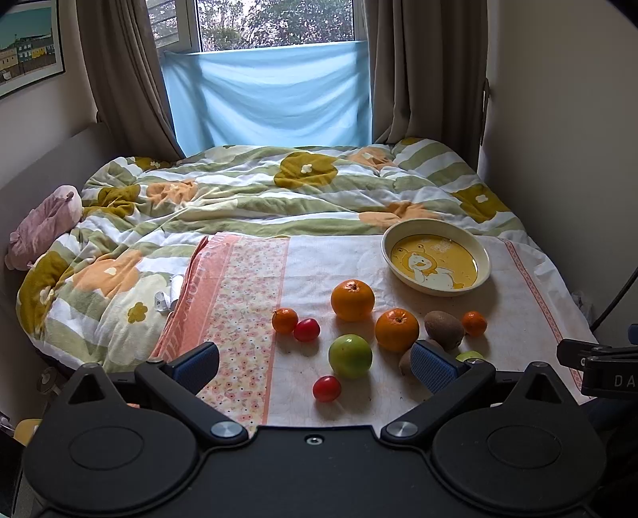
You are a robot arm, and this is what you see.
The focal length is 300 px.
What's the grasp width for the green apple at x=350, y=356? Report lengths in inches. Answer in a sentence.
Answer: The real width of the green apple at x=350, y=356 is roughly 2.1 inches.
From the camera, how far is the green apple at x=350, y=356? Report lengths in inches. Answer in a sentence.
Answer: The green apple at x=350, y=356 appears at a camera distance of 13.1 inches.
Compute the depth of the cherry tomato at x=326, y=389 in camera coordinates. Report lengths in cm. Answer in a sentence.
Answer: Measured from the camera, the cherry tomato at x=326, y=389 is 32.2 centimeters away.
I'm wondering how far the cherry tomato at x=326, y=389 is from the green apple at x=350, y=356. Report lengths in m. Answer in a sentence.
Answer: Measured point to point, the green apple at x=350, y=356 and the cherry tomato at x=326, y=389 are 0.047 meters apart.
